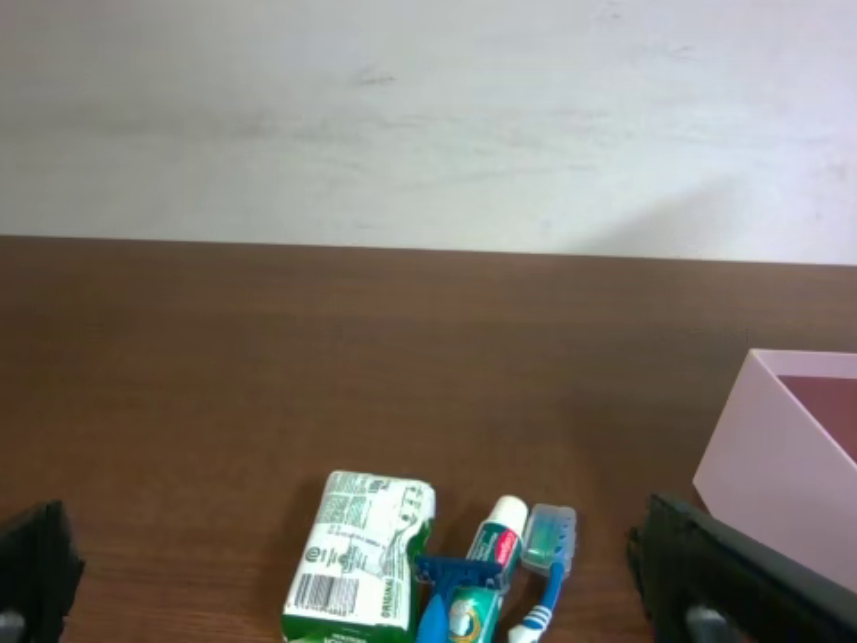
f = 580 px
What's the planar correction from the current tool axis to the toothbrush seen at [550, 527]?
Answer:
10 cm right, 15 cm down
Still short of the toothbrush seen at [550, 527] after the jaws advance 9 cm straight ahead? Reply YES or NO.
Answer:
YES
